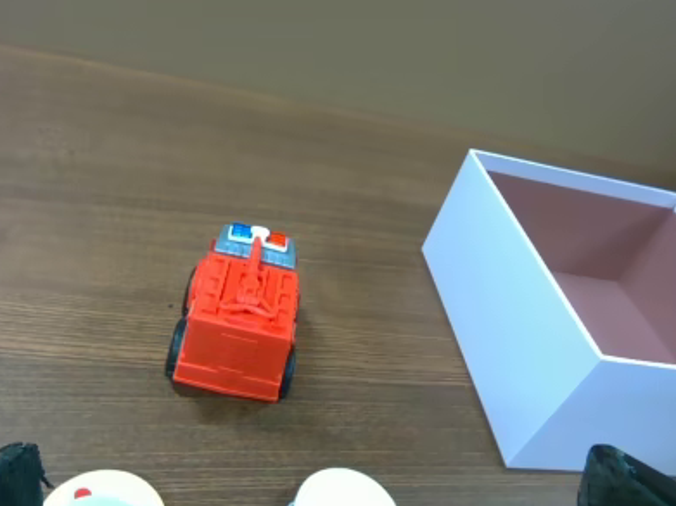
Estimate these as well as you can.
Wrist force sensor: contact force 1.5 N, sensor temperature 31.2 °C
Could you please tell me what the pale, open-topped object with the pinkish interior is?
It is an empty, open box.
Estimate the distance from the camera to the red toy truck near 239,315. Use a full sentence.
The camera is 24.3 cm from the red toy truck near 239,315.
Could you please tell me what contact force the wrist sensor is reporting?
The wrist sensor is reporting a contact force of 1.5 N.
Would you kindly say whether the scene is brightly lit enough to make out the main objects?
Yes, it is lit well enough.
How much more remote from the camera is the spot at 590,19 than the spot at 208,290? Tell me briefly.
Just about 38.4 cm.
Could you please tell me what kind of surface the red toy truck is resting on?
A brown wood-grain surface.
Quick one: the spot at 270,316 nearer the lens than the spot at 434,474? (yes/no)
yes
